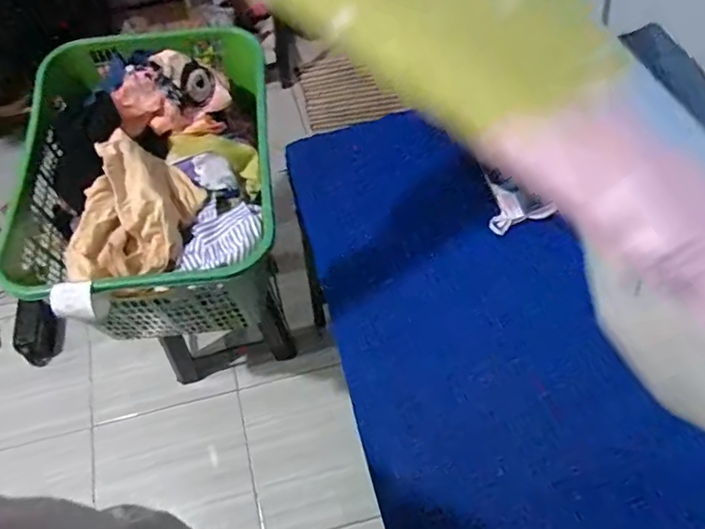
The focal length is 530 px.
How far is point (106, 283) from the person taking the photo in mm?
759

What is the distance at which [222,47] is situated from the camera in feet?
3.388

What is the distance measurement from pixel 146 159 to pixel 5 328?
1.051 m

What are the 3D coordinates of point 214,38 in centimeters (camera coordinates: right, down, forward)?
(-26.3, -43.2, 100.8)

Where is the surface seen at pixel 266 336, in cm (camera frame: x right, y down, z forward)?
(-24.2, 20.2, 148.4)

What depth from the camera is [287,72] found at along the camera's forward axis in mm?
1978

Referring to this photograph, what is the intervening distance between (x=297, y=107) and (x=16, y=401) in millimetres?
1385

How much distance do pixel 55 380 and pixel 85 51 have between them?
0.937m

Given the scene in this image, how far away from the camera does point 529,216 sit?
0.809 m

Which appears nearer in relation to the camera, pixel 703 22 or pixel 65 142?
pixel 65 142

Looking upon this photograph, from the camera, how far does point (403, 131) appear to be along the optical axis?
866 mm

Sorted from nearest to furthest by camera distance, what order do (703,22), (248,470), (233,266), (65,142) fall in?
(233,266) < (65,142) < (248,470) < (703,22)

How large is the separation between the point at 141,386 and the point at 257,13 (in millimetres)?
1300

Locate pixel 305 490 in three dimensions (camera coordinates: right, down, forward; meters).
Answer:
(-0.120, 0.575, 1.354)

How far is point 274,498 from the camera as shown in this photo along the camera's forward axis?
1.349m

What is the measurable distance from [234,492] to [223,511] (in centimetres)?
5.0

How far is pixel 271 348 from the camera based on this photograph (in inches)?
58.17

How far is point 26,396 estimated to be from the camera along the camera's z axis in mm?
1464

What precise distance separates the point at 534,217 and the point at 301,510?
0.948 m

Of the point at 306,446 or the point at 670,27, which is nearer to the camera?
the point at 306,446

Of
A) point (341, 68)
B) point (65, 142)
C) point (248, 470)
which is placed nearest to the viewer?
point (65, 142)

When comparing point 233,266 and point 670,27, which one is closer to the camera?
point 233,266

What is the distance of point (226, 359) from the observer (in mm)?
1472
